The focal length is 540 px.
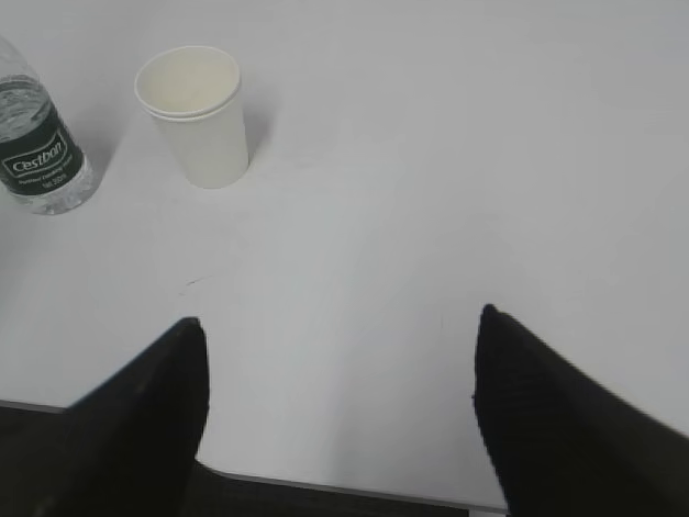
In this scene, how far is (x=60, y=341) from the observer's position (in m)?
0.362

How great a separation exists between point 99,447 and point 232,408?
27.2cm

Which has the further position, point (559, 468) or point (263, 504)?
point (263, 504)

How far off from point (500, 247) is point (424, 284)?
0.065m

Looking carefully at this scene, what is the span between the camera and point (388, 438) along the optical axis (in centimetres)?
32.2

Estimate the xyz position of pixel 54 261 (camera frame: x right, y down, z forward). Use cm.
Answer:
(-21.2, 0.2, 39.8)

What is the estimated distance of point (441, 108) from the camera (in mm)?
475

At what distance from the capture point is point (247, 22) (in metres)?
0.555

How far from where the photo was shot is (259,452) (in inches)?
12.59

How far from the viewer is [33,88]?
357 mm

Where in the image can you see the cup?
[196, 116]

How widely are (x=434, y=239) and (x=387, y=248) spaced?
3.6 centimetres

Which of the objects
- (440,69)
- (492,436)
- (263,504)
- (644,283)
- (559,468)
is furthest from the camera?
(440,69)

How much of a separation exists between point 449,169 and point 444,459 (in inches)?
8.84

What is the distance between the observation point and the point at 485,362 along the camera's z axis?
0.116m

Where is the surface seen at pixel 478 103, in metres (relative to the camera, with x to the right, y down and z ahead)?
(0.120, -0.138, 0.477)

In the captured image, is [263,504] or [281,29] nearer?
[263,504]

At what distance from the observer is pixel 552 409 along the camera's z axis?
0.087m
